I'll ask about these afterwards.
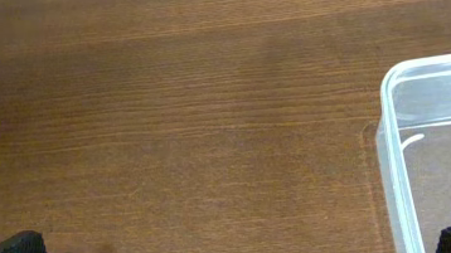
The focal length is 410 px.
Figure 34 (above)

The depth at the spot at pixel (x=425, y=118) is 31 centimetres.
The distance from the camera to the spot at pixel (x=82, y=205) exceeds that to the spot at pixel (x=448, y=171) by 5 centimetres.
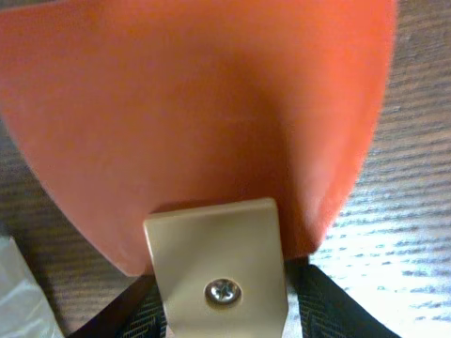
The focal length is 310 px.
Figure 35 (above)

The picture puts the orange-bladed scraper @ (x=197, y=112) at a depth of 8 centimetres.
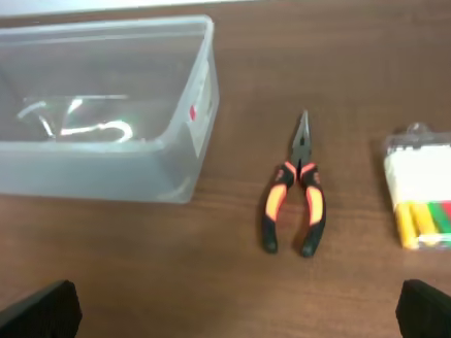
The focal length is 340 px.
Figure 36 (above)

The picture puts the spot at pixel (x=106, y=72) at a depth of 43 centimetres.
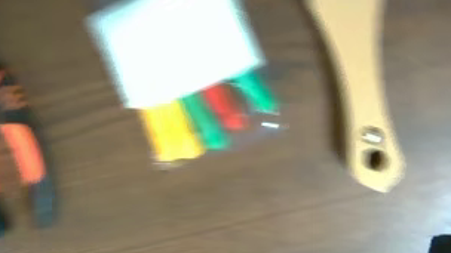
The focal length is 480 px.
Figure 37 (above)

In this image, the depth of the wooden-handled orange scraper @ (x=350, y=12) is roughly 23 centimetres.
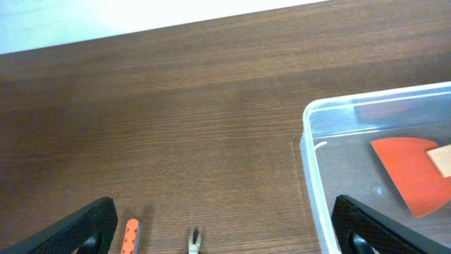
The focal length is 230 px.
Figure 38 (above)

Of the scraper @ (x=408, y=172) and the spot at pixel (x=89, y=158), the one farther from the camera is the spot at pixel (x=89, y=158).
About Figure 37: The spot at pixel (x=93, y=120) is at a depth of 27 centimetres.
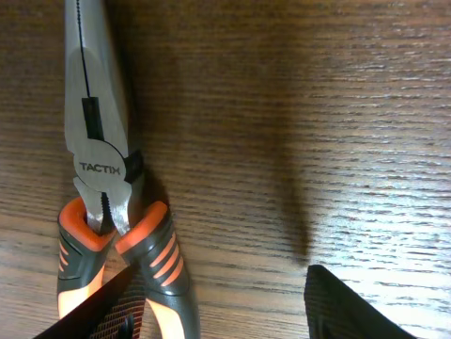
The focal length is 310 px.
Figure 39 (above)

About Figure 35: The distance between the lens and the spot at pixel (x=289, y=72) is 8 centimetres.
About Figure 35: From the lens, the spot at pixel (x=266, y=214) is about 8 centimetres away.
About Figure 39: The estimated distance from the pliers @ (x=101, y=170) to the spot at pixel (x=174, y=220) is 3 centimetres.
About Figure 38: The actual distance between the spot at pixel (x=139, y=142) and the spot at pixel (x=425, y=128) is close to 42 centimetres.
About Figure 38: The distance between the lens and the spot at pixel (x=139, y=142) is 37 centimetres.
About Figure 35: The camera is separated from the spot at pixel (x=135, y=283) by 8 centimetres.
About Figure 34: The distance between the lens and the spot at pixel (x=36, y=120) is 39 centimetres.
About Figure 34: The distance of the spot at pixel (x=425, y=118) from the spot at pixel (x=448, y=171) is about 4 centimetres.
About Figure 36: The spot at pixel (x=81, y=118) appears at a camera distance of 44 centimetres.
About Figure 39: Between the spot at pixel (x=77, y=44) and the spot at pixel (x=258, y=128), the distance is 5 centimetres.
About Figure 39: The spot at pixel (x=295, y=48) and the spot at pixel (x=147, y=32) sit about 4 centimetres from each other.
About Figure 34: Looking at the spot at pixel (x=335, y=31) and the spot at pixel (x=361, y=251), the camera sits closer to the spot at pixel (x=361, y=251).
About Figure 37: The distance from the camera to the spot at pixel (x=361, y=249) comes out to 27 centimetres.
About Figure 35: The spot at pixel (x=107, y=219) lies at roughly 9 centimetres from the camera.
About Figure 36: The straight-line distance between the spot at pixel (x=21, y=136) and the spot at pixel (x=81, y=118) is 8 centimetres.
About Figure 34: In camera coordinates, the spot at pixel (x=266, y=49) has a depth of 37 centimetres.
